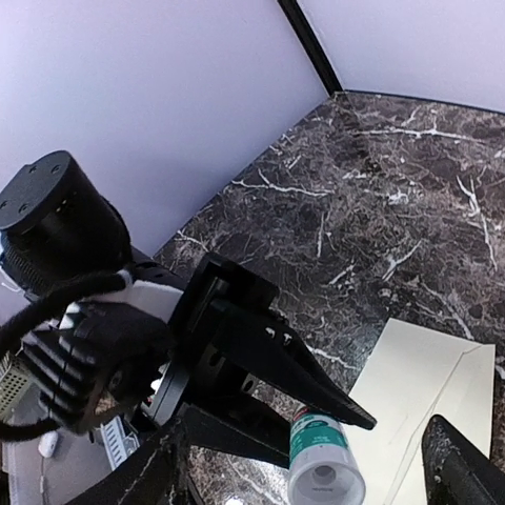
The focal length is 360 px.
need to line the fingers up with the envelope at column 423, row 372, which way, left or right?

right

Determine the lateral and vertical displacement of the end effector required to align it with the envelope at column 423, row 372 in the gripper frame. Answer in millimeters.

right: 117 mm and down: 163 mm

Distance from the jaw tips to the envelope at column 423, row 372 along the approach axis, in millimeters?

approximately 187 mm

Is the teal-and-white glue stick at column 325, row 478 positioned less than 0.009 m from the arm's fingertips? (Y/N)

N

